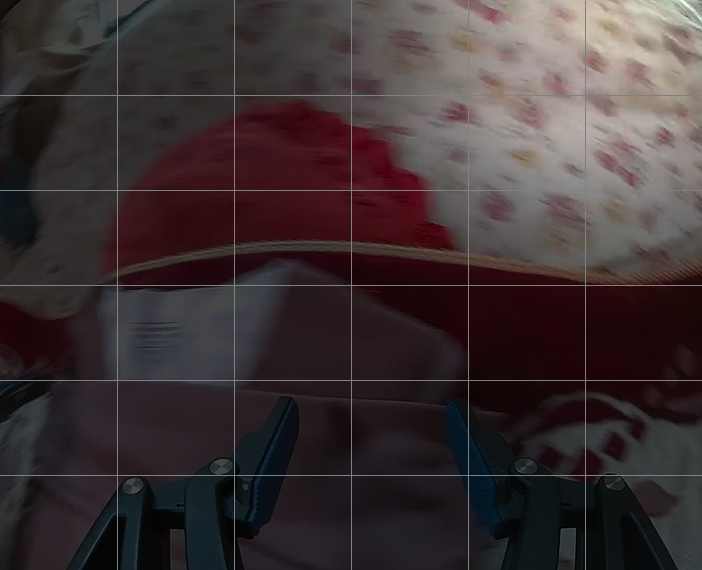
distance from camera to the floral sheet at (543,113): 24.6cm
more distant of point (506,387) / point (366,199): Point (366,199)
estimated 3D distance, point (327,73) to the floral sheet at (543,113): 22.2cm
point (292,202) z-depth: 21.1cm
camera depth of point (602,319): 19.7cm
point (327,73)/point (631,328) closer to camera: Point (631,328)
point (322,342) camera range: 16.7cm
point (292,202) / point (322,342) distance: 10.1cm
